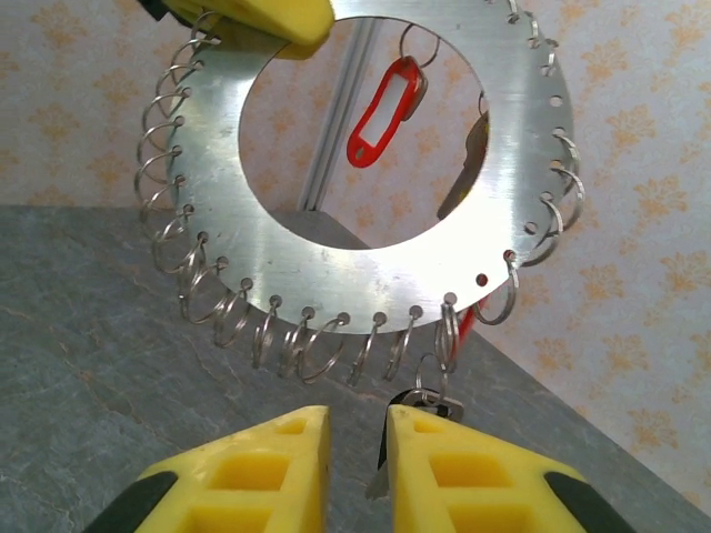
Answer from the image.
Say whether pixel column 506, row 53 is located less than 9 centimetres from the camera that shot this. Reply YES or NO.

NO

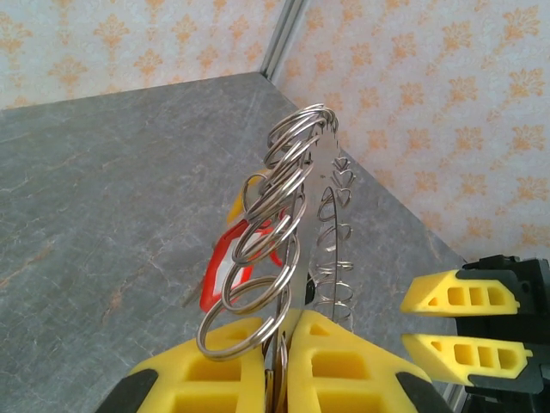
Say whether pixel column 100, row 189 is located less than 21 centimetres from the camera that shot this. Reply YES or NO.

NO

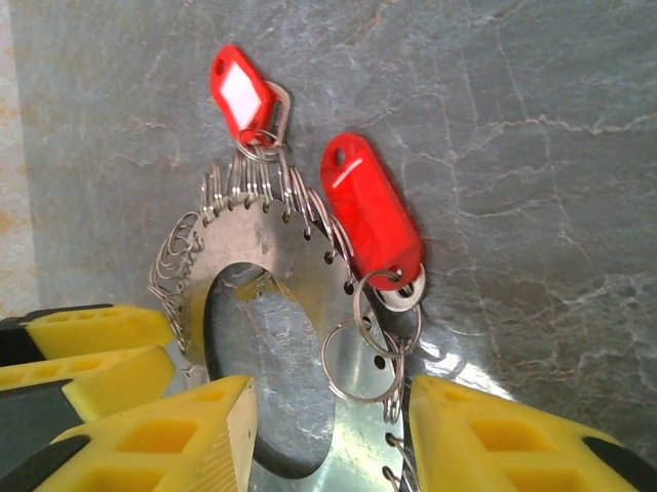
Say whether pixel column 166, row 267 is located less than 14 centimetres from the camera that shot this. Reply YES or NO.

NO

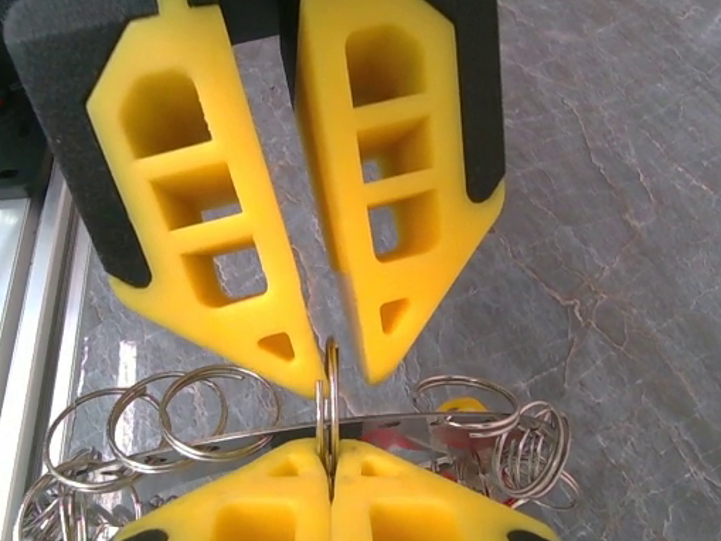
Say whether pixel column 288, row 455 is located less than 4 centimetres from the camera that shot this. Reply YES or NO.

NO

